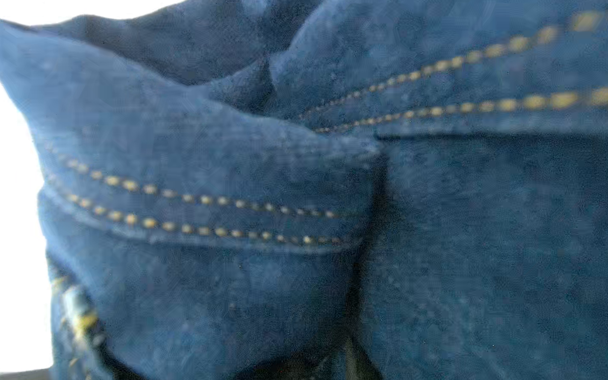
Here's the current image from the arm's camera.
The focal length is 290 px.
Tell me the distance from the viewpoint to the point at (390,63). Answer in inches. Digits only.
2.4

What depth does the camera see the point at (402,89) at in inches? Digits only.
2.4

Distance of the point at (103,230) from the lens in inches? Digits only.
2.6

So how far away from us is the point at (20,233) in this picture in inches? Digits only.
19.7

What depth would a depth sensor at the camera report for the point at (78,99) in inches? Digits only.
2.5

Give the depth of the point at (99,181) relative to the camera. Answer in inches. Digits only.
2.5

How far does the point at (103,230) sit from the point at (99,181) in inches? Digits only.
0.4

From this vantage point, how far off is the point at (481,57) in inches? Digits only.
1.9

